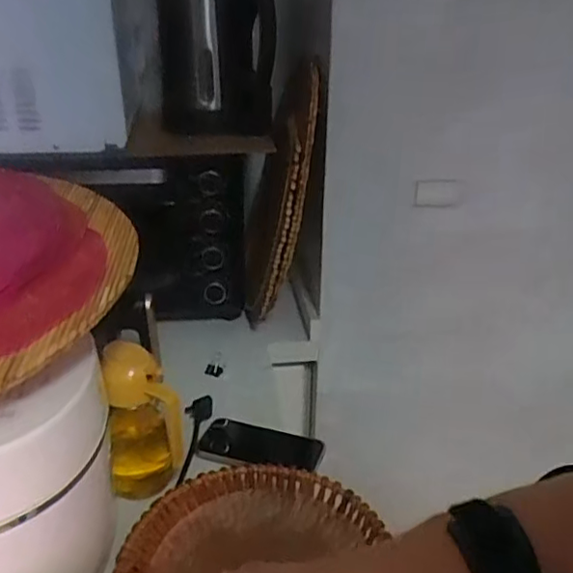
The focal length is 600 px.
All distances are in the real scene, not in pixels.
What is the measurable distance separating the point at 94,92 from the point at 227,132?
0.30 metres

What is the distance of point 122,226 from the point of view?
613mm

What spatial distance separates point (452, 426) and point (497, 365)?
15.8 centimetres

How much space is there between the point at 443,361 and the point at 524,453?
31.8cm

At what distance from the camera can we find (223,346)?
3.664 ft

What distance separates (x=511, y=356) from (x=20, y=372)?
38.04 inches

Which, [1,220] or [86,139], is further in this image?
[86,139]

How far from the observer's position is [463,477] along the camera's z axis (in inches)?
49.82

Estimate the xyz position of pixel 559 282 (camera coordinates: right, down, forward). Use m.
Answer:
(0.482, -0.008, 1.068)

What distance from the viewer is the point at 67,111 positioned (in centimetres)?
82.0

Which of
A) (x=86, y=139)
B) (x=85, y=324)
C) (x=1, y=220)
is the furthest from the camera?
(x=86, y=139)

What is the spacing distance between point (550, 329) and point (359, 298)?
0.40 meters

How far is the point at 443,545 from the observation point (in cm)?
33.8

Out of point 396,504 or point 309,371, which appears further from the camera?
point 396,504

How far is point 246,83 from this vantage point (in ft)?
3.31

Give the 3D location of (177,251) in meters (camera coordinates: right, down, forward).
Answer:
(-0.197, -0.064, 1.098)

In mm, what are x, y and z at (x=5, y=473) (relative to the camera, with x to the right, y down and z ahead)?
(-201, 133, 431)

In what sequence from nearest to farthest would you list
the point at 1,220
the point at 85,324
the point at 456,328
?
the point at 85,324 < the point at 1,220 < the point at 456,328

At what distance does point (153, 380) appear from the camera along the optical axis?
66.6 centimetres

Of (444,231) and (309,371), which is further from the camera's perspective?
(309,371)

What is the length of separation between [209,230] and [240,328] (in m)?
0.20

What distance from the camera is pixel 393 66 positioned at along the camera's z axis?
0.55 metres

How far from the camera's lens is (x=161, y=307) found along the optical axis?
1.16 metres
